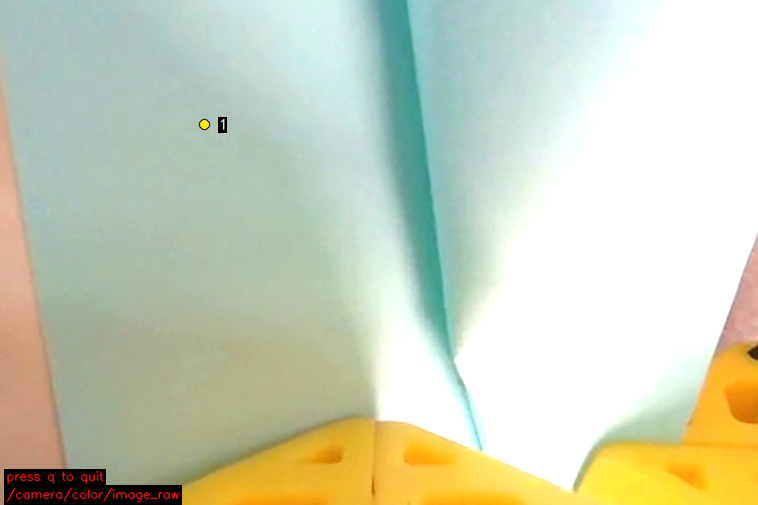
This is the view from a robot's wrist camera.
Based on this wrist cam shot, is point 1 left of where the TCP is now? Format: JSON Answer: {"answer": true}
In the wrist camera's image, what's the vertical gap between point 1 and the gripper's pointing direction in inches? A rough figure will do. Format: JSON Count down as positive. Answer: {"down_in": -2}
